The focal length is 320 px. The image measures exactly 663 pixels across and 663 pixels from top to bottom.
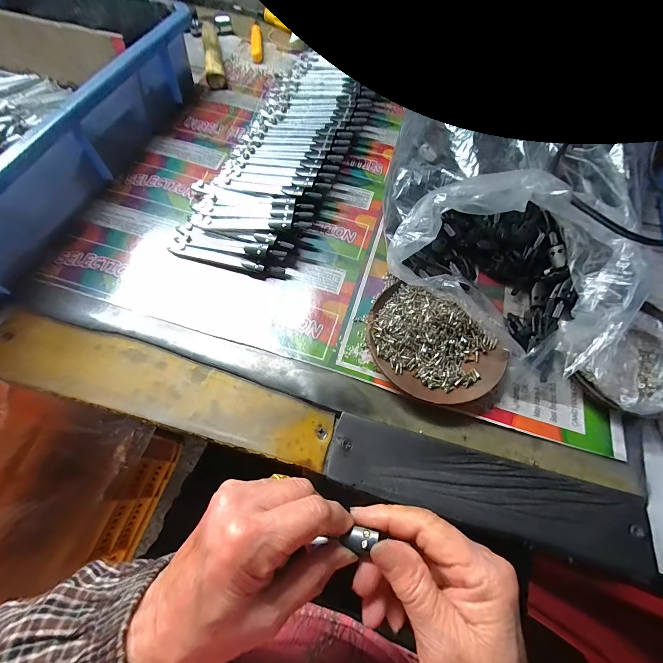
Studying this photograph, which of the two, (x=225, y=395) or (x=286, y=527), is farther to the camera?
(x=225, y=395)

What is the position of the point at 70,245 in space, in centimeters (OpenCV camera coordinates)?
(-24.5, -8.1, 29.8)

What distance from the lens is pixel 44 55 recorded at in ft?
1.09

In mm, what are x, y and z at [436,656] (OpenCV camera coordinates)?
(51, 157, 153)

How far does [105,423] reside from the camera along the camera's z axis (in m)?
0.53

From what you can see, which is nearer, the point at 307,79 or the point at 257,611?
the point at 257,611

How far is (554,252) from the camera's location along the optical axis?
0.30 metres

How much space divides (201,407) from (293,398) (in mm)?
72

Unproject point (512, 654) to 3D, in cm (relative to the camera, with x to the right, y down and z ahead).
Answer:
(8.6, 15.3, 15.1)

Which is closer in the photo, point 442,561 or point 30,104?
point 442,561

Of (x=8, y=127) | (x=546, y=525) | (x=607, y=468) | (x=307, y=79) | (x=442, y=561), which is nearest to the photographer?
(x=442, y=561)

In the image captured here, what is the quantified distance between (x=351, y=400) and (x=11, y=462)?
48.0 cm

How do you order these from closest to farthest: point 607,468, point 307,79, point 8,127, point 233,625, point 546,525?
point 233,625
point 546,525
point 607,468
point 8,127
point 307,79

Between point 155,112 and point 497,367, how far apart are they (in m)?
0.45

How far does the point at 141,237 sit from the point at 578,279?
409 mm

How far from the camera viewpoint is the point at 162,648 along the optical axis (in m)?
0.14

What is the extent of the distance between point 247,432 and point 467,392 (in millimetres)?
173

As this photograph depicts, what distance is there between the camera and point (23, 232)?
269 millimetres

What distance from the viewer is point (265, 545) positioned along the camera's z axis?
0.15 metres

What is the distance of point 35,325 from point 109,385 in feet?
0.29

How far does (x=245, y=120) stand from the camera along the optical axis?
0.39 metres

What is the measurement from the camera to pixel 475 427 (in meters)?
0.25

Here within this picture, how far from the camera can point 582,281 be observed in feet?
0.91
